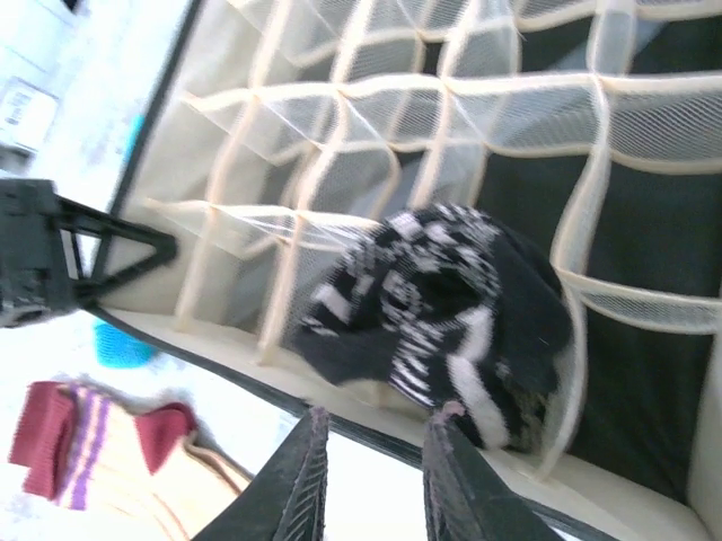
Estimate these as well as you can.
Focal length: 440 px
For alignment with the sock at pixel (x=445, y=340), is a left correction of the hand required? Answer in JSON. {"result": false}
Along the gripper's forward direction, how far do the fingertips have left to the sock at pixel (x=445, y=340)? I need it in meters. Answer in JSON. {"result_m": 0.048}
